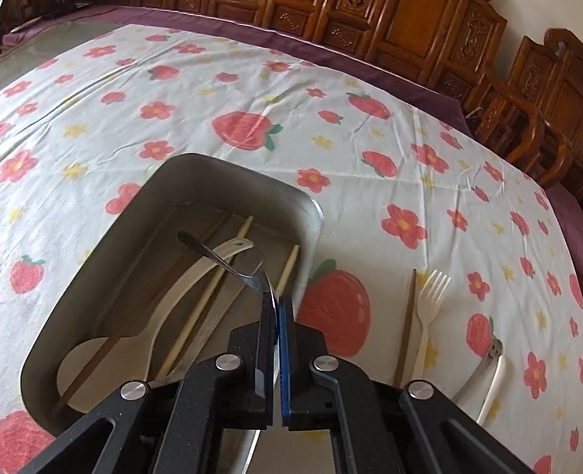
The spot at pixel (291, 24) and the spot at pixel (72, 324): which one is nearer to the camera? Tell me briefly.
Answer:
The spot at pixel (72, 324) is nearer the lens.
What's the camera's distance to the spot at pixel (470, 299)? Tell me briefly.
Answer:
27.0 cm or so.
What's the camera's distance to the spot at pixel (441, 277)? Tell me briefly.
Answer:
Estimated at 27.7 cm.
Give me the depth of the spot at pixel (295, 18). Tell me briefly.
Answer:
It's about 96.8 cm away.
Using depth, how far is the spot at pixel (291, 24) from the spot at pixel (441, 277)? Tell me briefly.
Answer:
roughly 114.2 cm
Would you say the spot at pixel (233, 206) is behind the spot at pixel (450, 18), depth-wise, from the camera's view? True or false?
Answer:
false
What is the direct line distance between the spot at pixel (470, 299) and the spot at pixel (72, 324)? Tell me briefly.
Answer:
They're about 34.0 cm apart.
